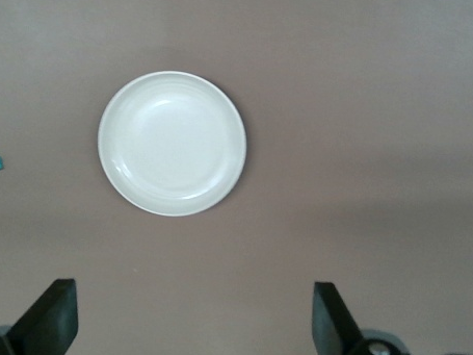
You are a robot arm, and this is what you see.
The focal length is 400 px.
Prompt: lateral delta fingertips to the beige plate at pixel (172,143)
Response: left 5.9 cm

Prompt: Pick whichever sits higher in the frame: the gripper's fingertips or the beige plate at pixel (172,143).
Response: the beige plate at pixel (172,143)

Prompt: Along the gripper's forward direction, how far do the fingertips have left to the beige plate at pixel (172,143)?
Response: roughly 40.2 cm

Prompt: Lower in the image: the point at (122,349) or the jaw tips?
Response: the point at (122,349)

